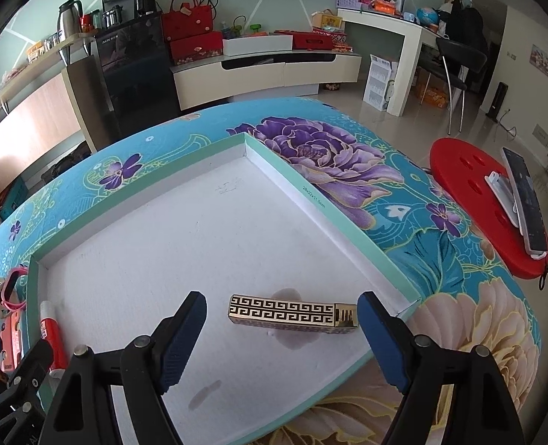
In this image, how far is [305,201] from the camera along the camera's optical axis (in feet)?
0.671

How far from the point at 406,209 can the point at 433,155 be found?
17.5cm

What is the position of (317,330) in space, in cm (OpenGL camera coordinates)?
(2.7, -6.9, -13.4)

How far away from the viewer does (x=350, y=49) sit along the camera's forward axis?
4.269 ft

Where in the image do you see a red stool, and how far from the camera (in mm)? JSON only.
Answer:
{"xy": [469, 185], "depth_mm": 243}

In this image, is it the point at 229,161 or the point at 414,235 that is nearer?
the point at 414,235

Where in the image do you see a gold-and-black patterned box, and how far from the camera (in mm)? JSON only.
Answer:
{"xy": [292, 309], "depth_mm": 130}

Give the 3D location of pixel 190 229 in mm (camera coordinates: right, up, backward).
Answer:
(-73, -6, -194)

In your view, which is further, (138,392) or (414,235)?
(414,235)

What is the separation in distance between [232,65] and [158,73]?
0.403m

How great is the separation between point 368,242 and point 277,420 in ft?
0.424

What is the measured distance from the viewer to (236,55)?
103.2 cm

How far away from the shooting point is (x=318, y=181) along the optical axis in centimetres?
22.7

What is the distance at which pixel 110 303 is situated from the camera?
0.149 meters

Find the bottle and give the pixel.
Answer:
(50, 336)

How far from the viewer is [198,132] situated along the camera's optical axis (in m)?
0.291

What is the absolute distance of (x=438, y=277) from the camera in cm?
15.4

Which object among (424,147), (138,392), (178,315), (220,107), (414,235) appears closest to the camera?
(138,392)

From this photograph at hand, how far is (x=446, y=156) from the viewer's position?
285mm

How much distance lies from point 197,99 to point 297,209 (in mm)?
1176
